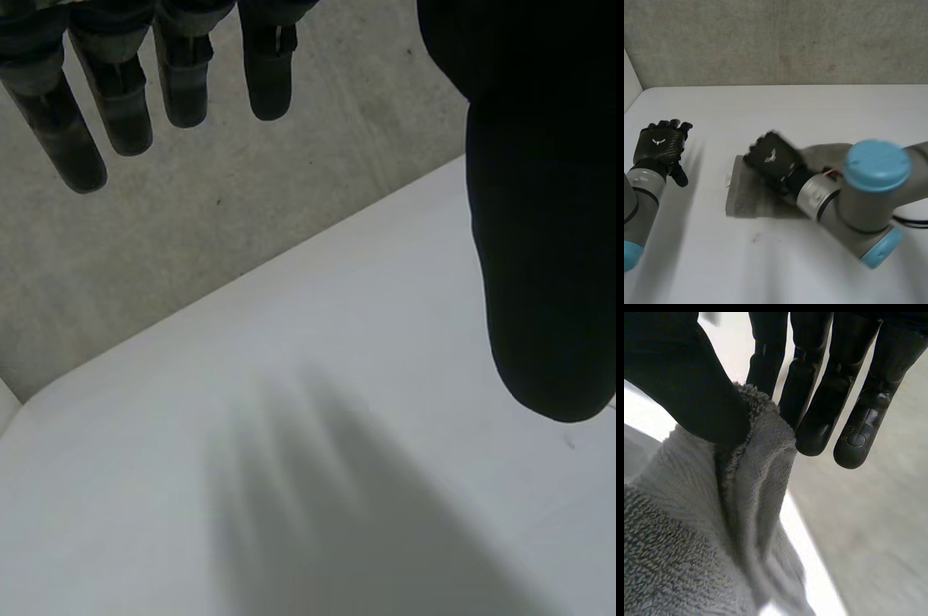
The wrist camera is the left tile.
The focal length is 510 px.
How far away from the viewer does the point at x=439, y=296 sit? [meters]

0.350 meters.

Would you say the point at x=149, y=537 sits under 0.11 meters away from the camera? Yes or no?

No.

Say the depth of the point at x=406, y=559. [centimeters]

17.9 centimeters.

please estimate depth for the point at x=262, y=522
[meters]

0.230 meters.

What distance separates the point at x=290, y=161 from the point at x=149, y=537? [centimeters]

50.7 centimeters.

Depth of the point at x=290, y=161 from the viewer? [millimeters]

655 millimeters.

